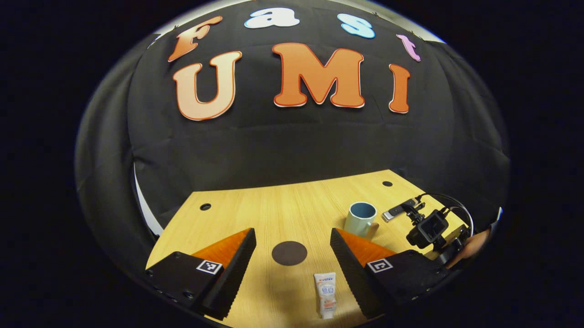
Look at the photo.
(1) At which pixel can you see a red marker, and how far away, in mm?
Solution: can't see any red marker
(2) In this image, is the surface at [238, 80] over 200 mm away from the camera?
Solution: yes
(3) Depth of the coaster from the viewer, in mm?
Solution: 344 mm
